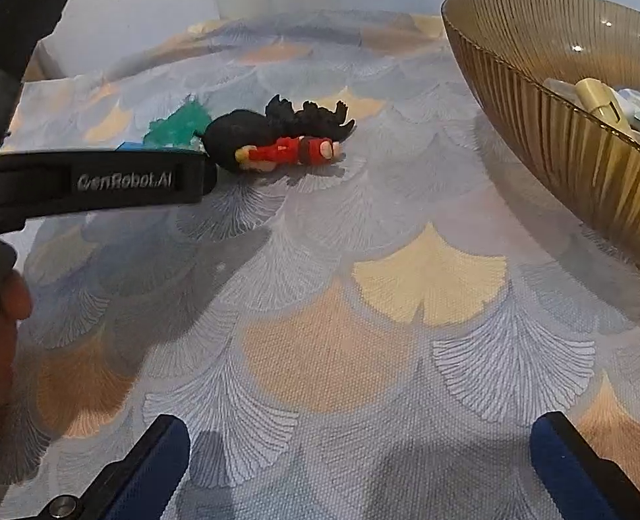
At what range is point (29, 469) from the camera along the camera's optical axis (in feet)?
0.378

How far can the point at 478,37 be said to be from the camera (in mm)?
180

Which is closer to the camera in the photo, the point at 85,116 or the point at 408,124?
the point at 408,124

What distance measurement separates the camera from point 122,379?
0.137 metres

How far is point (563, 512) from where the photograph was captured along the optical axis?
72mm

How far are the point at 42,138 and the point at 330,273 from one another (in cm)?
35.3

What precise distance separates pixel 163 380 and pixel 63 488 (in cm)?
6.0

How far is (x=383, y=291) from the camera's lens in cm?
14.5

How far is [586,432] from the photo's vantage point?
0.319 feet

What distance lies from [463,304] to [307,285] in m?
0.058

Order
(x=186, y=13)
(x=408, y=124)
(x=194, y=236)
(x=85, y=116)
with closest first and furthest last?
1. (x=194, y=236)
2. (x=408, y=124)
3. (x=85, y=116)
4. (x=186, y=13)

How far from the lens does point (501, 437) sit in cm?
10.3

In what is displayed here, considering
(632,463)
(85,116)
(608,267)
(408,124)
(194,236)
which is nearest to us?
(632,463)

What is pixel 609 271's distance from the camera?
0.133m

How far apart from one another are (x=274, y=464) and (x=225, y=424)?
0.070 ft

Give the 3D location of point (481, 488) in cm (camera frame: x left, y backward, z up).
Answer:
(-4.4, -9.5, -6.3)

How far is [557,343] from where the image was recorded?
0.390 feet

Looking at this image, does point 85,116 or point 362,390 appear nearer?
point 362,390

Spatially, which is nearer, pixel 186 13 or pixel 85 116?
pixel 85 116

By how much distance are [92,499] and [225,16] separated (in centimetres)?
35.5

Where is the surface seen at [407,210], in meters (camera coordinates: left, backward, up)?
(-0.037, -0.171, 0.021)

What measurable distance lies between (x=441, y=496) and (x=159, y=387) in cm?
10.1

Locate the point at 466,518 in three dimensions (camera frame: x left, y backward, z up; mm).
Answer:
(-39, -90, -70)
